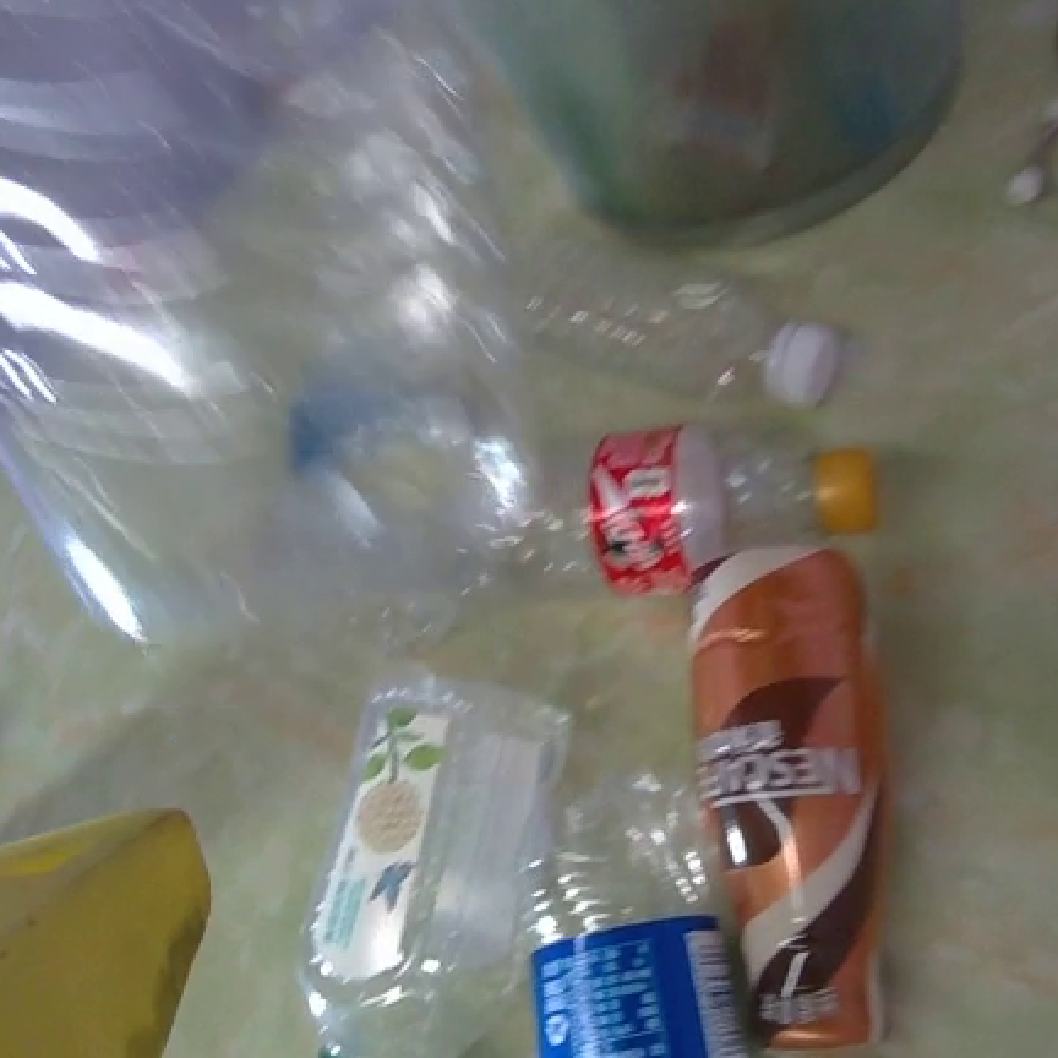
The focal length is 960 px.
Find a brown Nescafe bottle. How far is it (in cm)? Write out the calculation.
Location: (789, 726)
Endpoints: (706, 804), (884, 792)
Span in the image = sqrt((884 - 706)**2 + (804 - 792)**2) = 178 px
Real span ~ 5.0 cm
Distance = focal length * real span / span in the image = 960 * 5.0 / 178 = 27.0 cm
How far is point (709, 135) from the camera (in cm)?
40.5
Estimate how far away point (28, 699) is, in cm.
46.1
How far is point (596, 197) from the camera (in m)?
0.465
